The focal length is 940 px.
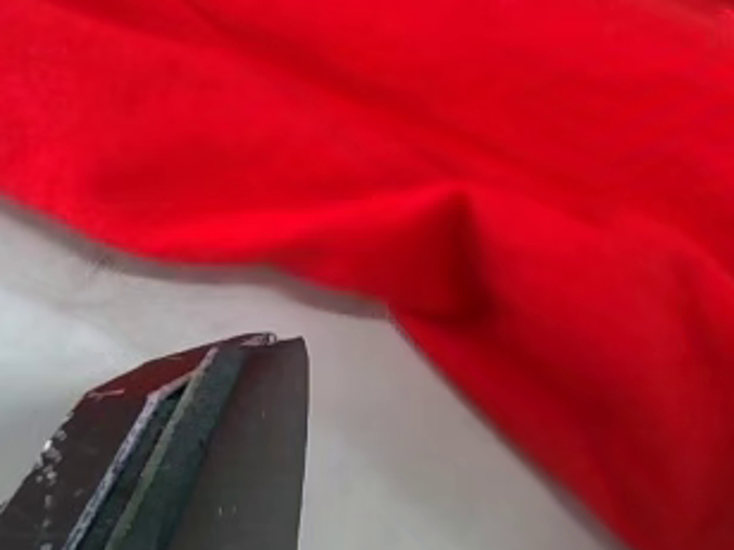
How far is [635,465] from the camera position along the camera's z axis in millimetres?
109

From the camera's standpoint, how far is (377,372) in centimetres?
12.0

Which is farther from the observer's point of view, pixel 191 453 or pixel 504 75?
pixel 504 75

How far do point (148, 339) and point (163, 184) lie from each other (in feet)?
0.06

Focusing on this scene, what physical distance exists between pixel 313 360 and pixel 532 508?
0.03m

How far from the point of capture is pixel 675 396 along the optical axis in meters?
0.11

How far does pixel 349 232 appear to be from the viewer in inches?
4.57

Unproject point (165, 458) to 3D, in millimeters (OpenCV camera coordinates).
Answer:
(-14, 13, 71)

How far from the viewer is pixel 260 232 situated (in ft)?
0.38

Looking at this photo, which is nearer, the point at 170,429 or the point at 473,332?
the point at 170,429

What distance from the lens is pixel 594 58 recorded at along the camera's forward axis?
0.12m

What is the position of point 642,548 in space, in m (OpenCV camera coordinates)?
(0.034, 0.034, 0.111)

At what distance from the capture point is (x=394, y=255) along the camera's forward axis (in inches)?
4.56

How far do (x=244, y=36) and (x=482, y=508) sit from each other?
0.221ft

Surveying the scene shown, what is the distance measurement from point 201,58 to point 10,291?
3.6 centimetres

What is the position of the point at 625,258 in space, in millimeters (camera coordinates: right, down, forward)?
(31, -2, 108)

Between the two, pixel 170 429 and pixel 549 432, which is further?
pixel 549 432

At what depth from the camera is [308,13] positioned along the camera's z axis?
12.4 cm

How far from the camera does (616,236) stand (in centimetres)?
11.0

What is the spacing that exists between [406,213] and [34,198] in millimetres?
44

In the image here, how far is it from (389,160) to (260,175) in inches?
0.63
